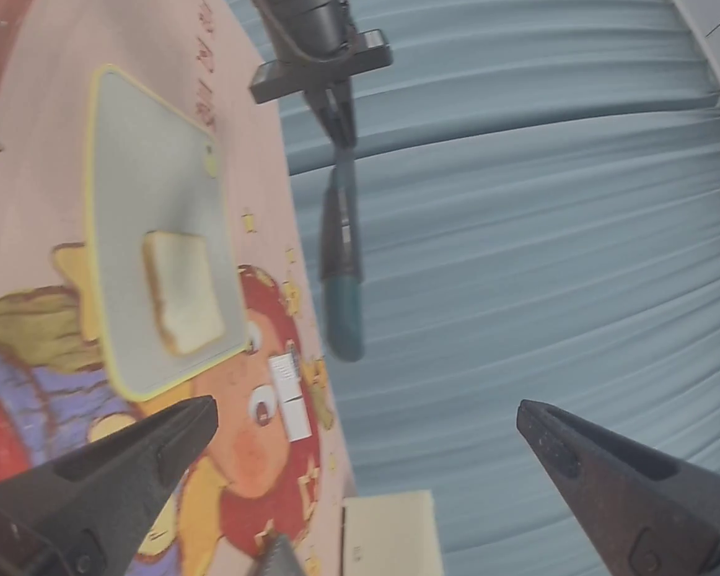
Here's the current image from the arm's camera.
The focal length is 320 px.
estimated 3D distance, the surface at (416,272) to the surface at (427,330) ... 0.208 meters
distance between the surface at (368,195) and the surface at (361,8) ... 0.893 meters
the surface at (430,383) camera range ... 1.134 meters
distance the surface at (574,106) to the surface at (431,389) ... 1.251 meters
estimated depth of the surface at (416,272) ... 1.132 meters
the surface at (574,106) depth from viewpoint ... 1.012 meters
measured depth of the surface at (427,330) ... 1.131 meters
